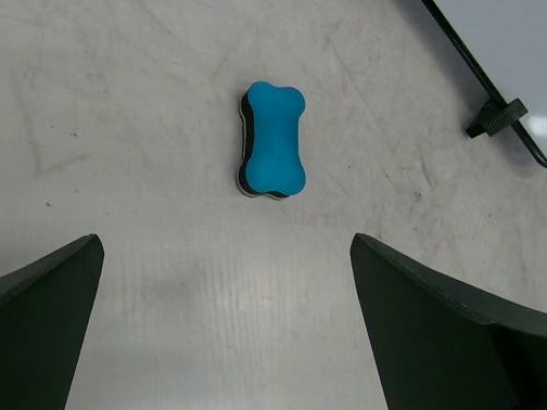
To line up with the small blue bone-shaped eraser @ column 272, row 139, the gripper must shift right.
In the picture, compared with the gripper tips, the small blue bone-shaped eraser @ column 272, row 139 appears higher.
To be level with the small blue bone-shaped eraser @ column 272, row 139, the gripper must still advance 11.0 centimeters.
